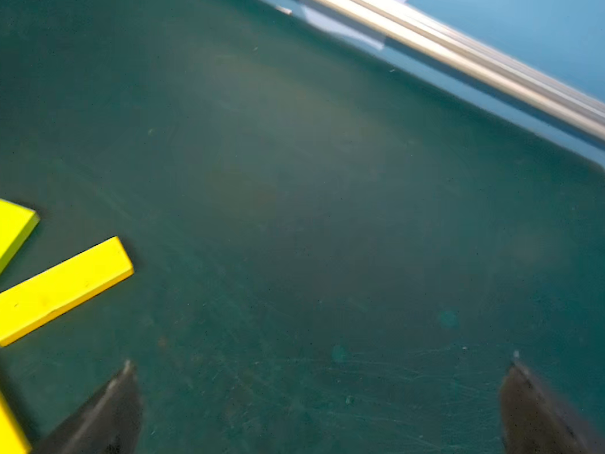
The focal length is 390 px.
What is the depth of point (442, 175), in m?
0.487
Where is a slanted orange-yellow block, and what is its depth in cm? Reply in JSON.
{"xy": [20, 309], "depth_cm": 27.7}
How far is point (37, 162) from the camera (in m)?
0.349
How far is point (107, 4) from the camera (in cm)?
48.3
